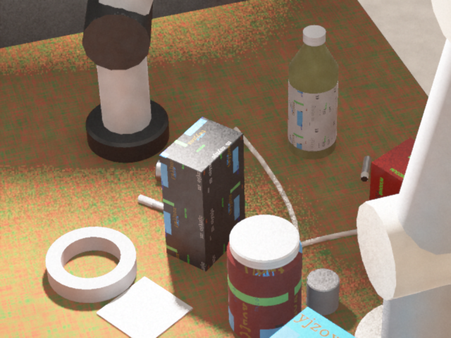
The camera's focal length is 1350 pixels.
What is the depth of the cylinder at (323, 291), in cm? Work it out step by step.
Physical span ≈ 3.8 cm
Endpoints: (306, 291), (338, 291)
Apparent span = 338 - 306 = 32 px
Depth = focal length · physical span / apparent span = 1350 · 3.8 / 32 = 160.3 cm
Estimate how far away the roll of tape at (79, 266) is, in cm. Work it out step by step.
Physical span ≈ 11.1 cm
Endpoints: (47, 271), (136, 258)
Apparent span = √((136 - 47)² + (271 - 258)²) = 90 px
Depth = focal length · physical span / apparent span = 1350 · 11.1 / 90 = 166.5 cm
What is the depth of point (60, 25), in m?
2.10
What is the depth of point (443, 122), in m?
1.24
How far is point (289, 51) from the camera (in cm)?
207.0
